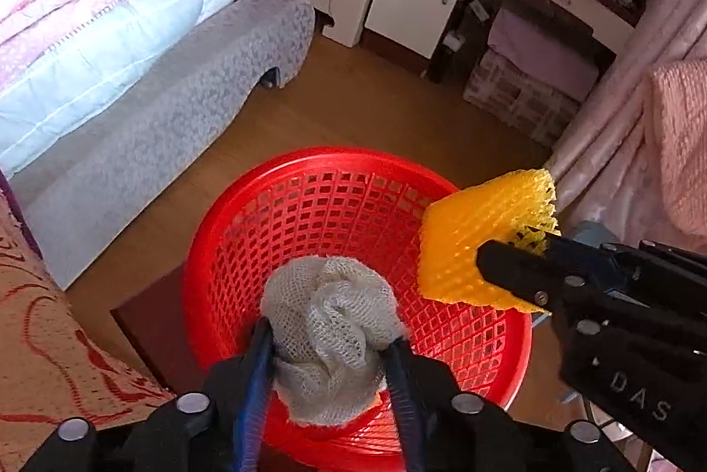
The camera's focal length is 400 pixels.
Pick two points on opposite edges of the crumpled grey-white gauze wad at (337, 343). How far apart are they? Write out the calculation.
True size ≈ 5.2 cm
Edge pixels: (321, 257), (352, 420)
Size in the image = √((352 − 321)² + (420 − 257)²) = 166 px
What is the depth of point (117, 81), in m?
0.636
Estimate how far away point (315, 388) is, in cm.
10.9
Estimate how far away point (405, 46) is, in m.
1.333
